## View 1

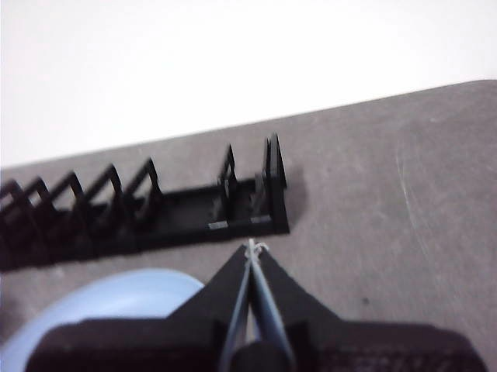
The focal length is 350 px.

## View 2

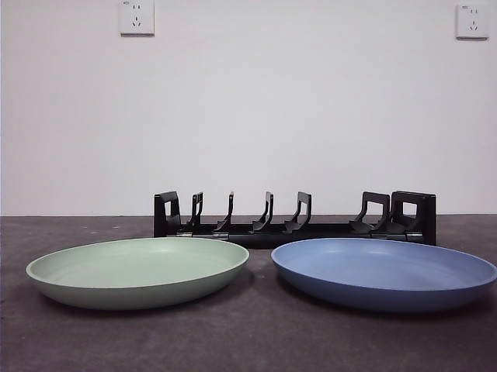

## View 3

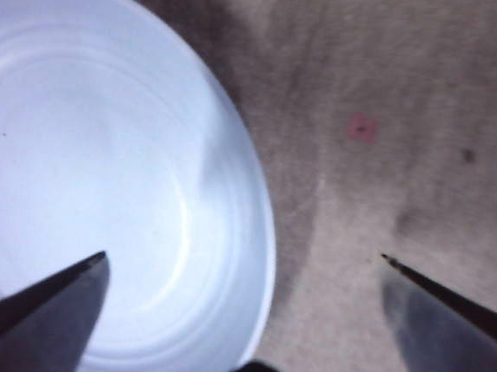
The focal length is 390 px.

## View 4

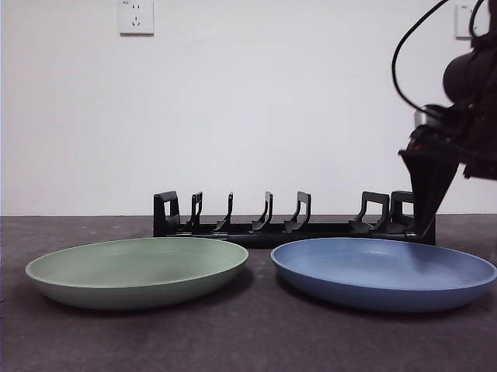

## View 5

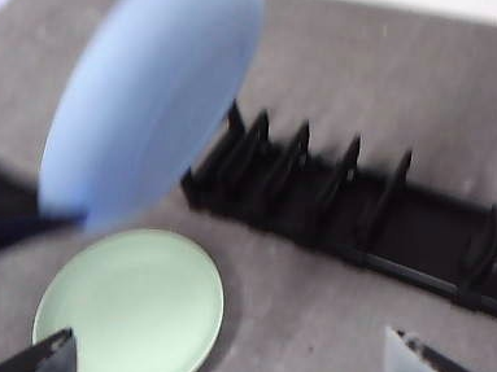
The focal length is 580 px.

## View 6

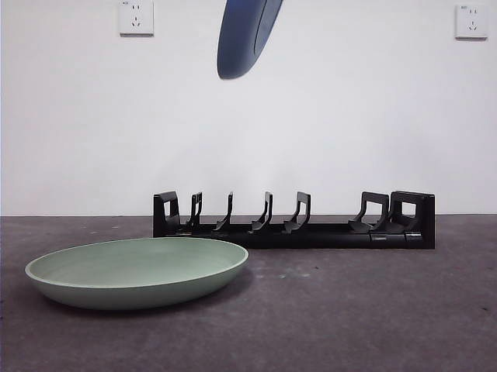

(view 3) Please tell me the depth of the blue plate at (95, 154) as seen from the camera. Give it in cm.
Measured from the camera, the blue plate at (95, 154) is 18.3 centimeters away.
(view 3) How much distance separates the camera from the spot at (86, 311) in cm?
The camera sees the spot at (86, 311) at a depth of 11.3 centimeters.
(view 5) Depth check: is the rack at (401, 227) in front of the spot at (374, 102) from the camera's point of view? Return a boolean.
True
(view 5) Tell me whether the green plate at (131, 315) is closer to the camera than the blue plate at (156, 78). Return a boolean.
False
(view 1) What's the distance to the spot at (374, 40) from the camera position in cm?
Relative to the camera, the spot at (374, 40) sits at a depth of 67.7 centimeters.
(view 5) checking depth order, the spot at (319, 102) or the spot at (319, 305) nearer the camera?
Weighing the spot at (319, 102) against the spot at (319, 305) for camera distance, the nearer is the spot at (319, 305).
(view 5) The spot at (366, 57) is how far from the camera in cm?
The spot at (366, 57) has a depth from the camera of 79.2 centimeters.
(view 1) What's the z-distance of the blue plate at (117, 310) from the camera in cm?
The estimated depth of the blue plate at (117, 310) from the camera is 33.2 centimeters.
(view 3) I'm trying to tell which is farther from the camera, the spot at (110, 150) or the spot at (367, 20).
Depth comparison of the spot at (110, 150) and the spot at (367, 20): the farther is the spot at (110, 150).
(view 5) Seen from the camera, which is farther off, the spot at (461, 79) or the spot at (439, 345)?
Of the spot at (461, 79) and the spot at (439, 345), the camera is farther from the spot at (461, 79).
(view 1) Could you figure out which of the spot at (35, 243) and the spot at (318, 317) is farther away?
Out of the spot at (35, 243) and the spot at (318, 317), the one further from the camera is the spot at (35, 243).
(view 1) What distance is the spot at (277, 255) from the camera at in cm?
Relative to the camera, the spot at (277, 255) sits at a depth of 36.7 centimeters.
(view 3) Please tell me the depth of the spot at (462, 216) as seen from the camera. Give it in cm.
The spot at (462, 216) is at a depth of 14.6 centimeters.
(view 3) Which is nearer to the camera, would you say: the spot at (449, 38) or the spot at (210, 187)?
Of the two, the spot at (449, 38) and the spot at (210, 187), the one nearest the camera is the spot at (449, 38).
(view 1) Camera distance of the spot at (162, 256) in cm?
The estimated depth of the spot at (162, 256) from the camera is 40.9 centimeters.
